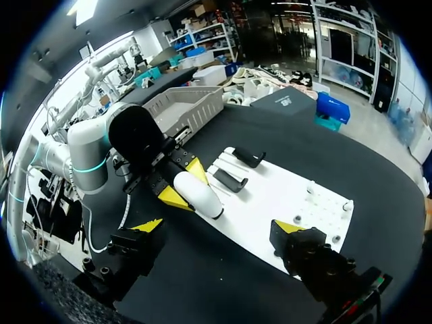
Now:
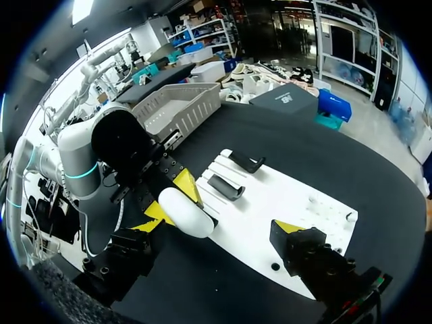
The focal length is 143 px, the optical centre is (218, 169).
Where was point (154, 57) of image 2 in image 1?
[156, 60]
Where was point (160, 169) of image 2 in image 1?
[172, 159]
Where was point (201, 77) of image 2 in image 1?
[203, 80]
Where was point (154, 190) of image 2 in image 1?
[168, 176]
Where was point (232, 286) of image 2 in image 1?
[236, 274]
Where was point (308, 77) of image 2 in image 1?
[307, 80]
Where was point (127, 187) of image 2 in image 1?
[139, 178]
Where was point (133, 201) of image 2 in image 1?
[141, 194]
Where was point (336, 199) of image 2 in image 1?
[333, 191]
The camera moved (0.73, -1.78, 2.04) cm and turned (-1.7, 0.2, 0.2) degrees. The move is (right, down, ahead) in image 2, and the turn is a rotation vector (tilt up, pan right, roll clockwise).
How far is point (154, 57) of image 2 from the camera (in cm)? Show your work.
Match in image 1: (156, 60)
Lens distortion: too large to triangulate
Depth: about 279.0 cm
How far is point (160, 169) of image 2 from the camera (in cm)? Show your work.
Match in image 1: (172, 159)
Lens distortion: small
With the camera's turn undone = (172, 159) rotated by (1.7, -0.2, -0.2) degrees = (171, 155)
Shift in y = 155 - 169 = -14 px
Pixels from centre = 155 - 169 = -14 px
Depth = (focal length * move down - pixels from centre * move ahead) / shift = (143 * (-1.78) - (-14) * 2.04) / (-14) = (-254.54 - (-28.56)) / (-14) = -225.98 / (-14) = 16.1 cm
